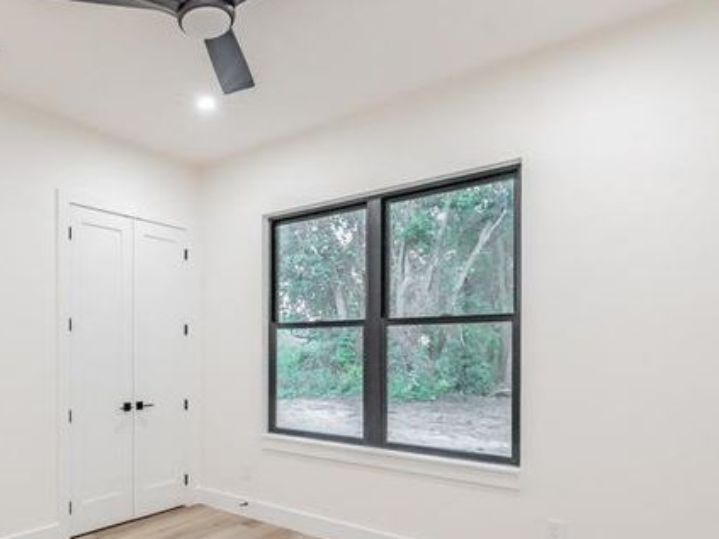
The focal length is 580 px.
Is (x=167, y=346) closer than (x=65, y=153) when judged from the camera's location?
No

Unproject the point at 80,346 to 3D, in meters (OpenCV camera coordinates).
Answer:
(-1.94, 0.52, 3.71)

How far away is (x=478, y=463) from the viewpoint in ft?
11.7

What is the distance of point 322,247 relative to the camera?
4.48 metres

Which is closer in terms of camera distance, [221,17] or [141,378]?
[221,17]

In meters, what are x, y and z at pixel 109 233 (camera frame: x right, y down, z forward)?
(-1.83, -0.27, 4.05)

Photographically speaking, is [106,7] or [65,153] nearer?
[106,7]

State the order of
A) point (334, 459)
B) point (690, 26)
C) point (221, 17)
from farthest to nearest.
point (334, 459), point (690, 26), point (221, 17)

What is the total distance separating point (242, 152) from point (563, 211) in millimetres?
2409

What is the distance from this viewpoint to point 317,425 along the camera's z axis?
4284 mm

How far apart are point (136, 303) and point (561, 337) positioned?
2.80 meters

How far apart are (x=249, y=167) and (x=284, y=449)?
2.24 metres

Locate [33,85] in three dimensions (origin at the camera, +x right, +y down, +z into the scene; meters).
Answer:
(-1.95, -1.11, 3.31)

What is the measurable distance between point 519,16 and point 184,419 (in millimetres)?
3430

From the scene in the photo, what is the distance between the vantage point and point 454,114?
391 centimetres

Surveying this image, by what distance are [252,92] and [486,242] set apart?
168 centimetres

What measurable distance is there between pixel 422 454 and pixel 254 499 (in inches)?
56.5

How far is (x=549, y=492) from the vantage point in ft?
11.0

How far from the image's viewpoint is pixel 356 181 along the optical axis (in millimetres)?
4238

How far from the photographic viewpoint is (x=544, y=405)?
345 centimetres

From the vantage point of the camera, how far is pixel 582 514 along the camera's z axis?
10.7 ft

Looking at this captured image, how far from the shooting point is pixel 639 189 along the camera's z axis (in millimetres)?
3393

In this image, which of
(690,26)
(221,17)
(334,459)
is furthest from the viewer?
(334,459)
